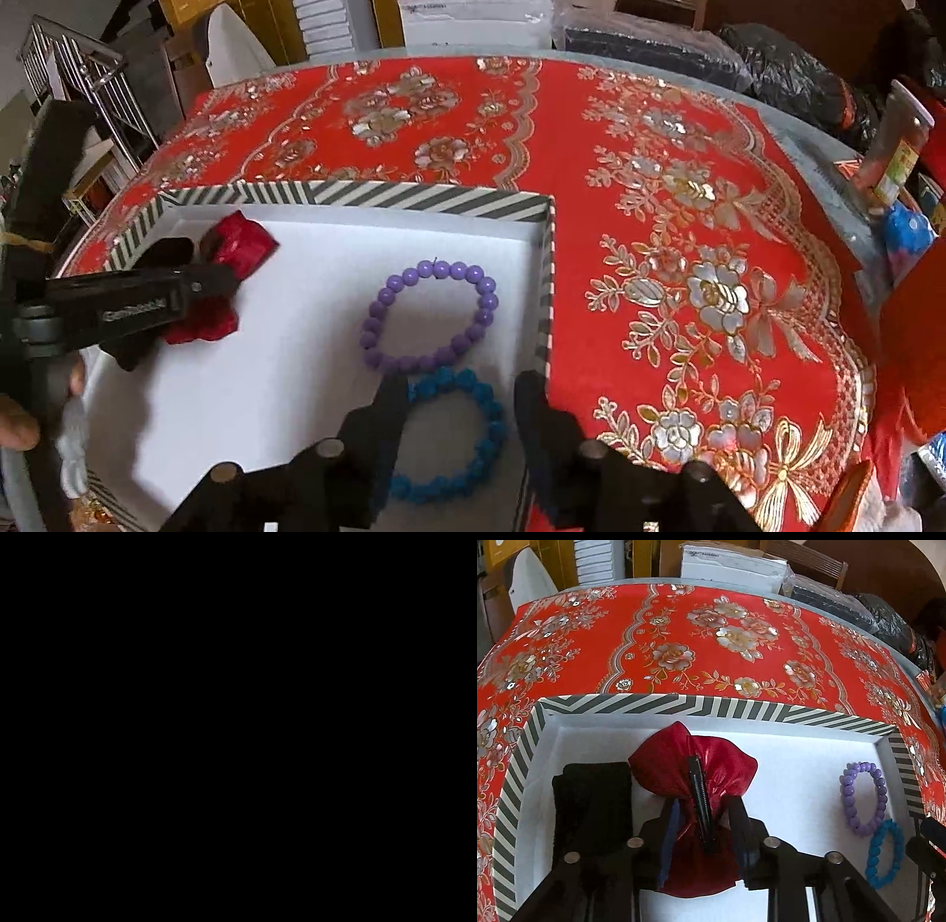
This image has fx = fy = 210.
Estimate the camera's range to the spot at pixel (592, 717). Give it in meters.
0.135
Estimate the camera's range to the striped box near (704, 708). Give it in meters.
0.140
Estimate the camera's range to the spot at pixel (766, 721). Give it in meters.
0.153
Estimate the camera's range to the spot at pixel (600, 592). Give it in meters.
0.284
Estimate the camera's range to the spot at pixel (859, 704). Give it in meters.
0.225
